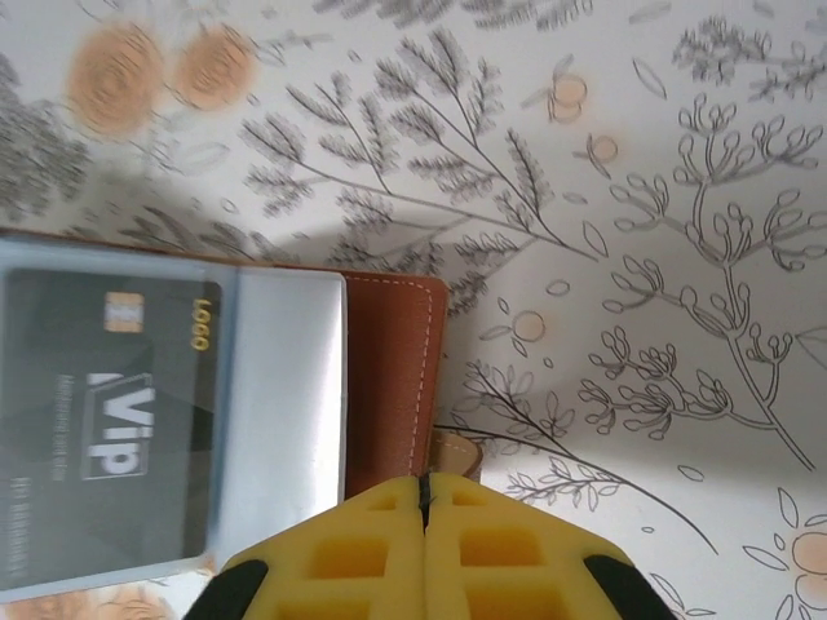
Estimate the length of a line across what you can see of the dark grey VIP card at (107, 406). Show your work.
Physical size ≈ 8.4 cm
Edge pixels: (101, 571), (113, 275)
Apparent size = √((113 − 101)² + (571 − 275)²) = 296 px
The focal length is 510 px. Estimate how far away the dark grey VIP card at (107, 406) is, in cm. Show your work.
Distance from the camera = focal length × physical size ÷ apparent size = 510 × 8.4 ÷ 296 = 14.5 cm
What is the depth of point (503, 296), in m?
0.149
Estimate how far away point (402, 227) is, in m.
0.157
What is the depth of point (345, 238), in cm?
16.1
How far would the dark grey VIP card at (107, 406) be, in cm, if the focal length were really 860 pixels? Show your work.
Distance from the camera = focal length × physical size ÷ apparent size = 860 × 8.4 ÷ 296 = 24.4 cm
